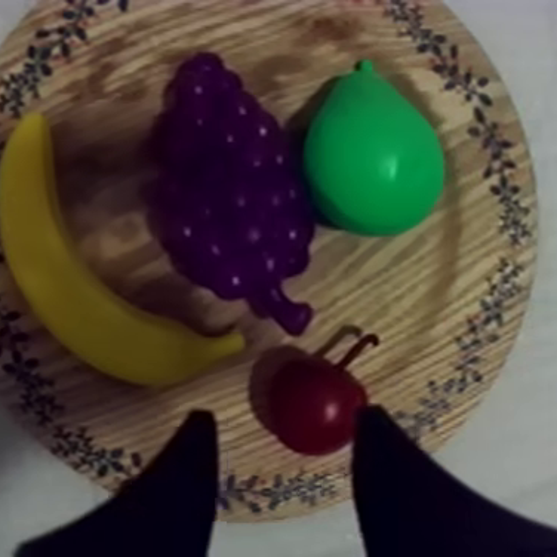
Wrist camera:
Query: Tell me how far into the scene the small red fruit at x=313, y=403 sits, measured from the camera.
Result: approx. 27.1 cm
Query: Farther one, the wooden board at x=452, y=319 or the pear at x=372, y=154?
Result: the wooden board
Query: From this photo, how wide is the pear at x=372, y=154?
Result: approx. 7.1 cm
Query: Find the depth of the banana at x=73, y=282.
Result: approx. 25.1 cm
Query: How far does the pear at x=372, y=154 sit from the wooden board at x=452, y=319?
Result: approx. 11.6 cm
